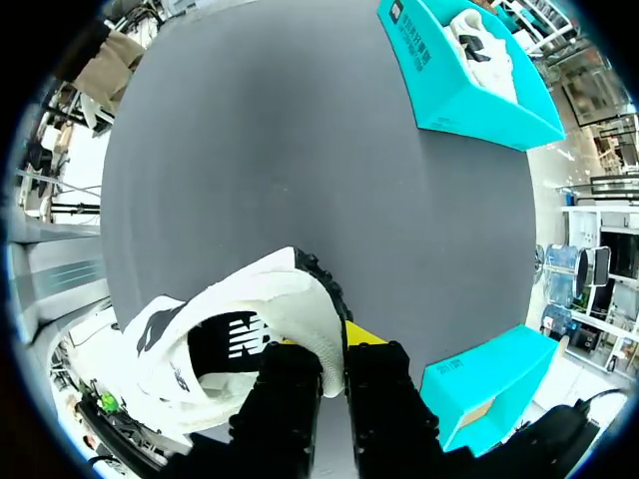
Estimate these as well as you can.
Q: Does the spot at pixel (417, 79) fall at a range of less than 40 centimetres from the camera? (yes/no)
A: Yes
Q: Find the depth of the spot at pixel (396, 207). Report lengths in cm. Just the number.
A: 28.4
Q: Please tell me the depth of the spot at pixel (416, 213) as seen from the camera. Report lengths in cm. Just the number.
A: 28.8
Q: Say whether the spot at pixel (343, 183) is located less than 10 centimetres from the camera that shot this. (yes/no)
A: No
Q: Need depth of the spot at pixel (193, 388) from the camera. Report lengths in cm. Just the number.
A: 8.0
